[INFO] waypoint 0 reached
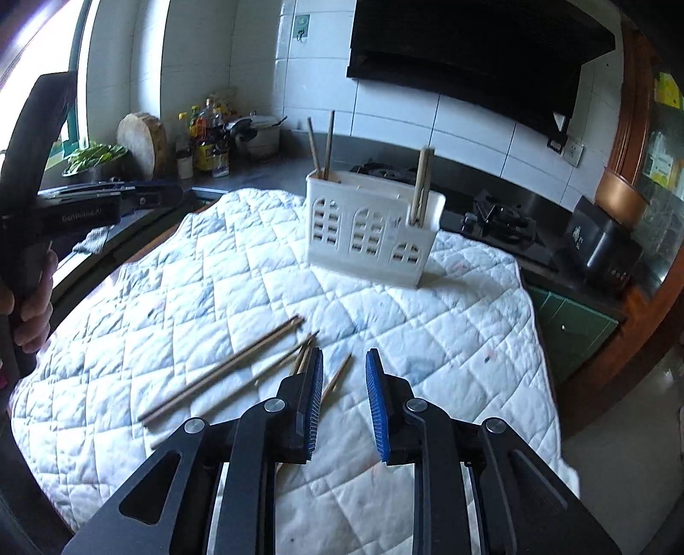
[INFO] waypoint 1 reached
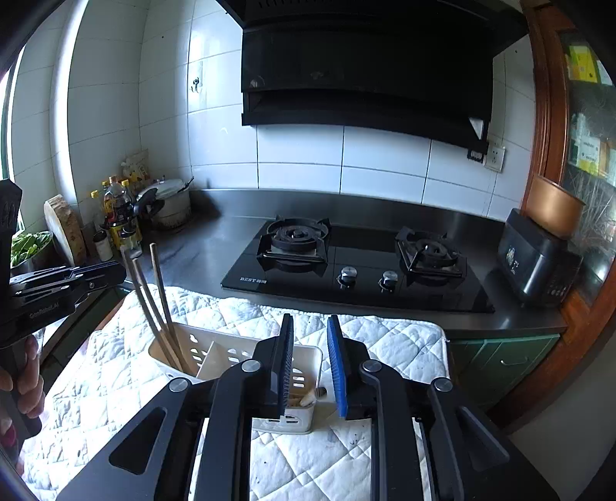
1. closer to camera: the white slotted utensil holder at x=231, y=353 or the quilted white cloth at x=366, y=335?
white slotted utensil holder
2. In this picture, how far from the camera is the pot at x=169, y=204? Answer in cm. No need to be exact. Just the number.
80
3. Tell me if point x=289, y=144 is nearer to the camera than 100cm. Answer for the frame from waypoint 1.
Yes
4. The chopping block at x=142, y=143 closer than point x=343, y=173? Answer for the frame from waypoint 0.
No
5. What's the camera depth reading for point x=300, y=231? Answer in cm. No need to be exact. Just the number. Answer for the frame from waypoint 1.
74
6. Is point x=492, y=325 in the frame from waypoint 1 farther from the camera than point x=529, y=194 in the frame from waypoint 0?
No
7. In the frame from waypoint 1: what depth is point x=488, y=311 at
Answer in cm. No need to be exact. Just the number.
49
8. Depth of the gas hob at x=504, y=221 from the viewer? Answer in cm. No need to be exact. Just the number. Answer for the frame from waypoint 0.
72
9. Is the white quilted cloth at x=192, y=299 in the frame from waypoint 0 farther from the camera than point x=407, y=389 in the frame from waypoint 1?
Yes
